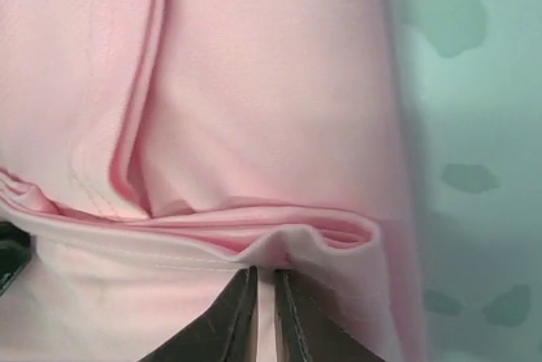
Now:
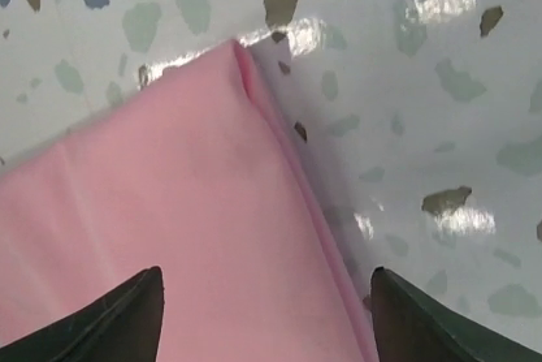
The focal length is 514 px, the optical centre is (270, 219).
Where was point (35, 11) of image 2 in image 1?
out of view
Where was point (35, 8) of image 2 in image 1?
out of view
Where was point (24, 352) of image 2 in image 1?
on the gripper
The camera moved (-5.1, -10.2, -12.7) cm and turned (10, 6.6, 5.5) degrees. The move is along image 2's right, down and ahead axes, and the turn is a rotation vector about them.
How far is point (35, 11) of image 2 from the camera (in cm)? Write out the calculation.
In image 1: out of view, so can't triangulate
Depth ≈ 24.5 cm
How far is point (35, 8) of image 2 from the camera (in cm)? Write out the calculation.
In image 1: out of view, so can't triangulate
Depth ≈ 24.5 cm
